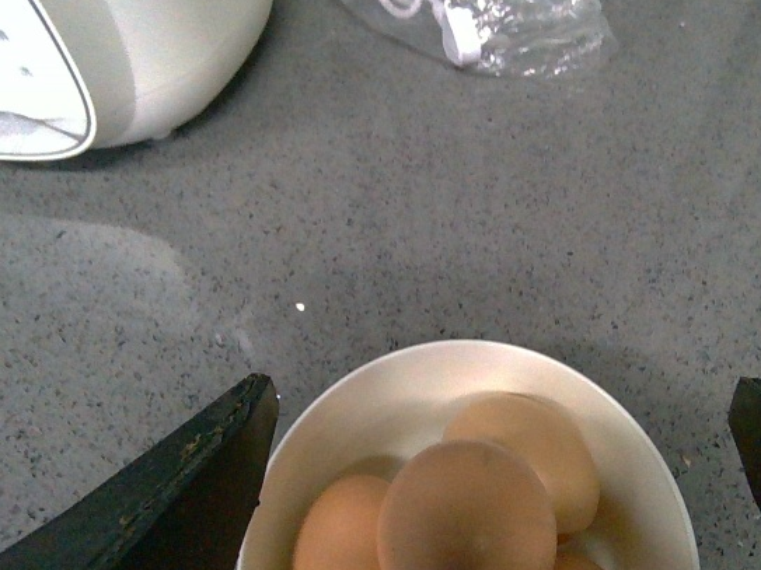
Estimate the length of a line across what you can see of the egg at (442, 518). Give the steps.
Actual span ≈ 3.8 cm
Opposite edges: (380, 518), (554, 518)
Span in the image = 554 − 380 = 174 px
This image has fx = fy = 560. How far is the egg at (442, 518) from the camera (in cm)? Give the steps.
Depth = focal length × actual span ÷ span in the image = 560 × 3.8 ÷ 174 = 12.2 cm
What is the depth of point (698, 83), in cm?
34.8
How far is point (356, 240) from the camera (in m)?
0.268
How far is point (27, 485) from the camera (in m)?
0.199
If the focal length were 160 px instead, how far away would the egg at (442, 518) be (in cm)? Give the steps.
Depth = focal length × actual span ÷ span in the image = 160 × 3.8 ÷ 174 = 3.5 cm
